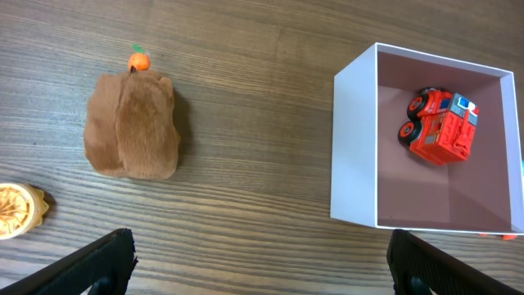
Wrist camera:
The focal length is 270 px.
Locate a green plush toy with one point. no green plush toy in this image
